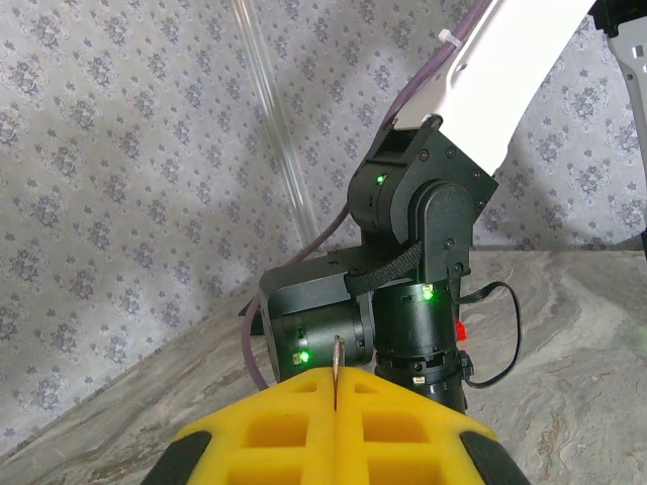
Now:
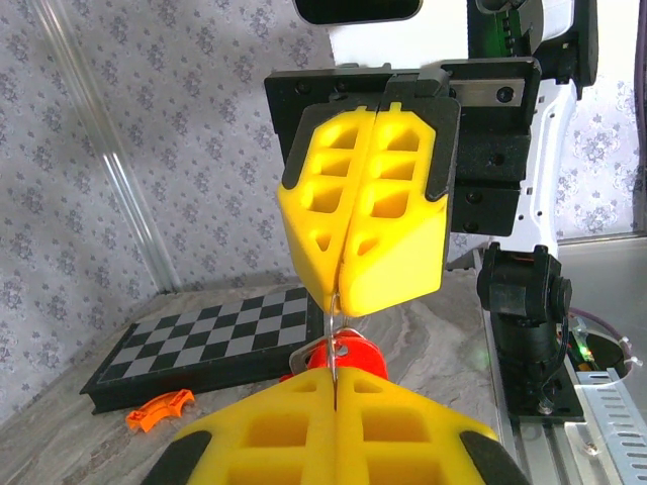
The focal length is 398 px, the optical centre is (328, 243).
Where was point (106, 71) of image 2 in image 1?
[278, 45]
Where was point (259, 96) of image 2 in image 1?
[414, 62]
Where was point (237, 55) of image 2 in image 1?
[396, 20]
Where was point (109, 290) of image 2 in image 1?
[263, 241]
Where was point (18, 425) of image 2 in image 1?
[192, 334]
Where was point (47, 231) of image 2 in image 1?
[222, 183]
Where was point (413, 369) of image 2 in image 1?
[558, 338]
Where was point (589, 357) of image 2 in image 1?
out of view
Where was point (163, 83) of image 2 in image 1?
[325, 53]
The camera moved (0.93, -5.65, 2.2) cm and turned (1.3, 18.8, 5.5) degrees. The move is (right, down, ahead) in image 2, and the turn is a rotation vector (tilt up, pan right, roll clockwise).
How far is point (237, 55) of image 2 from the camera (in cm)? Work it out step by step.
Match in image 1: (396, 20)
Lens distortion: small
Corrected for the turn = (396, 20) rotated by (-1.3, -18.8, -5.5) degrees = (243, 31)
Shift in y = 31 - 55 = -24 px
Pixels from centre = 31 - 243 = -212 px
Depth = (focal length × move down - pixels from centre × move ahead) / shift = (398 × (-5.65) - (-212) × 2.2) / (-24) = (-2248.7 - (-466.4)) / (-24) = -1782.3 / (-24) = 74.3 cm
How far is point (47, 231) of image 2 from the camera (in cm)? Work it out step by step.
Match in image 1: (222, 183)
Lens distortion: small
Corrected for the turn = (222, 183) rotated by (-1.3, -18.8, -5.5) degrees = (57, 202)
Shift in y = 202 - 231 = -29 px
Pixels from centre = 202 - 243 = -41 px
Depth = (focal length × move down - pixels from centre × move ahead) / shift = (398 × (-5.65) - (-41) × 2.2) / (-29) = (-2248.7 - (-90.2)) / (-29) = -2158.5 / (-29) = 74.4 cm
